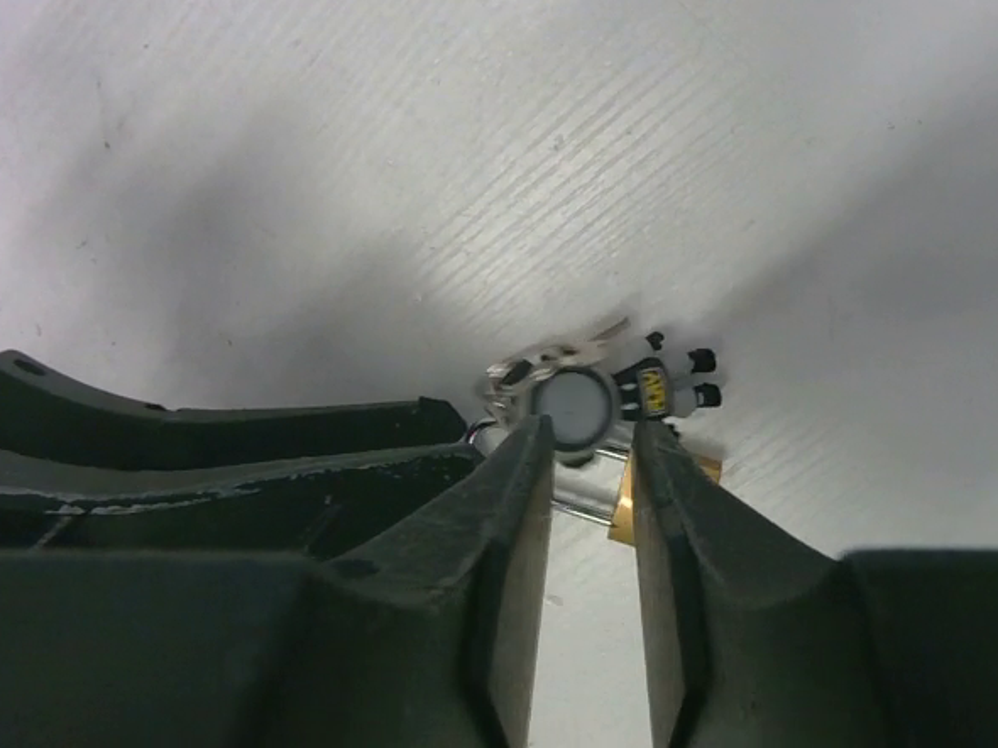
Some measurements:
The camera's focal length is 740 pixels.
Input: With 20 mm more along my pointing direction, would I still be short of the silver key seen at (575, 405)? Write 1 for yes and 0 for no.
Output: 1
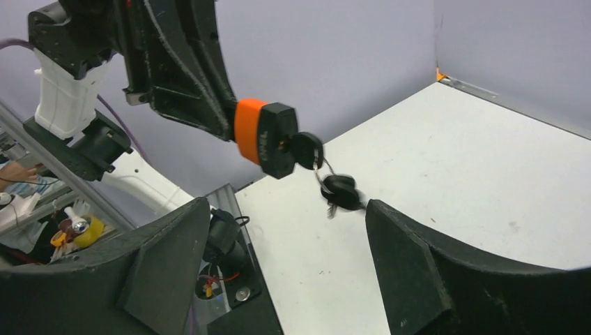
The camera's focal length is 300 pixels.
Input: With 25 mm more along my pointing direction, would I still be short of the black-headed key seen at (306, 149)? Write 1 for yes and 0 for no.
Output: 1
